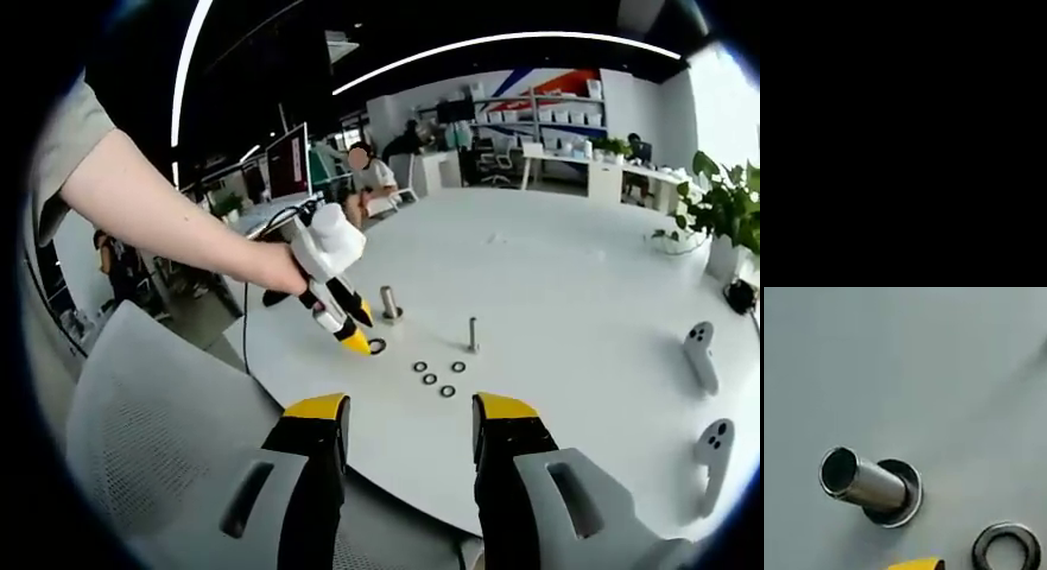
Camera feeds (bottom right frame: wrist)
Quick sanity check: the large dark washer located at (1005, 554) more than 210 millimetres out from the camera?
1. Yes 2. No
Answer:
2
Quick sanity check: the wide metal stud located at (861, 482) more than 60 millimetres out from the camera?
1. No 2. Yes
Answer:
2
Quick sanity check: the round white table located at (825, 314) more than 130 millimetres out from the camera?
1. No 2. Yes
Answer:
2
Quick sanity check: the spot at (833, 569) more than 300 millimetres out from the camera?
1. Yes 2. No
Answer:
2
